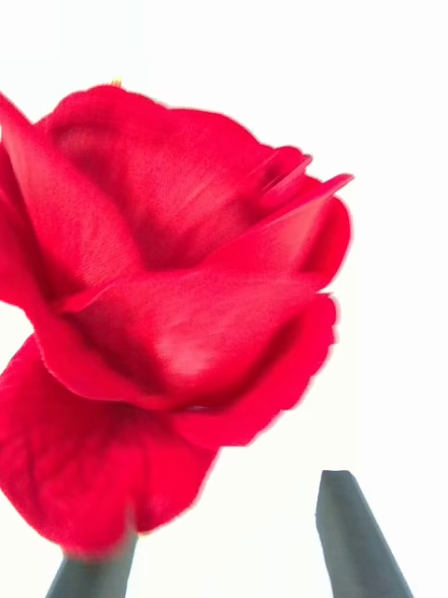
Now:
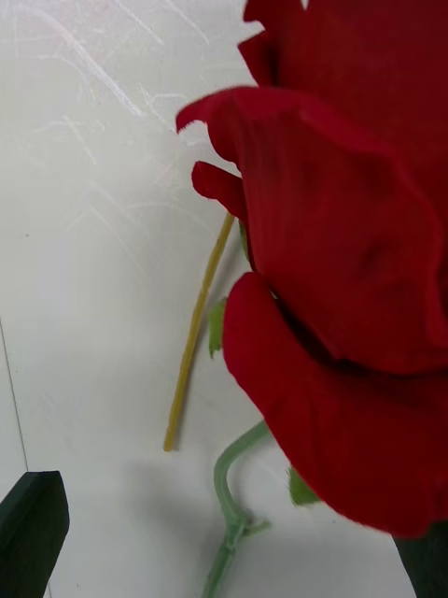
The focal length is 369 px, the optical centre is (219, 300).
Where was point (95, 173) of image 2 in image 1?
out of view
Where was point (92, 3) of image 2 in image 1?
out of view
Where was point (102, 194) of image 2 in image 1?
out of view
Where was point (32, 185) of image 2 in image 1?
out of view
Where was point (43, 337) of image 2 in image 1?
out of view
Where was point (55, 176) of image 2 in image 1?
out of view
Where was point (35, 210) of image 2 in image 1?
out of view
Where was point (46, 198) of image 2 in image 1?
out of view
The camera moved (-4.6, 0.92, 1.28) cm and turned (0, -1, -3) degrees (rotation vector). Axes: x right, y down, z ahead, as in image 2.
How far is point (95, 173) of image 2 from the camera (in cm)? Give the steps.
In image 1: out of view, so can't triangulate
Estimated depth ≈ 11.5 cm
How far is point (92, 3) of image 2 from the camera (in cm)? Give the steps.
In image 1: out of view, so can't triangulate
Estimated depth ≈ 10.8 cm
